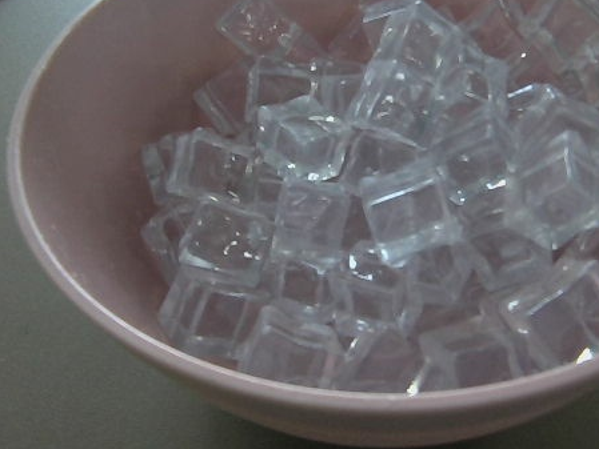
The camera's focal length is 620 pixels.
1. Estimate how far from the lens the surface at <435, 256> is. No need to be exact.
0.18 m
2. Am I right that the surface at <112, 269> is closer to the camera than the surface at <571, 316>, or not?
No
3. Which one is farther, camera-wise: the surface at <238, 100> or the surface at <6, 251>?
The surface at <6, 251>
